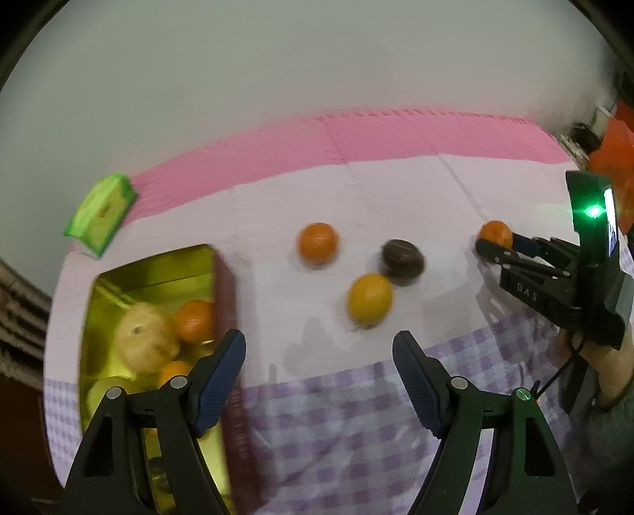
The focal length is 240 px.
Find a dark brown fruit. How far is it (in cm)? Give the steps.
Pixel: (403, 257)
Endpoints: (383, 244), (417, 277)
Size in the image = √((417 - 383)² + (277 - 244)²) = 47 px
Physical size ≈ 4.0 cm
Depth = focal length × physical size / size in the image = 240 × 4.0 / 47 = 20.4 cm
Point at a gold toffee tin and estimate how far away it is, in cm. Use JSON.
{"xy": [158, 266], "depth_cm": 20.2}
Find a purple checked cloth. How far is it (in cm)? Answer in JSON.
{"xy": [336, 428], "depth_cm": 15.2}
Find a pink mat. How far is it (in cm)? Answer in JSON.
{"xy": [356, 138], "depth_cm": 32.7}
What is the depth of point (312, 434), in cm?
15.1
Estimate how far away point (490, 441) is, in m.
0.124
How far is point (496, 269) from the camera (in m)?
0.205
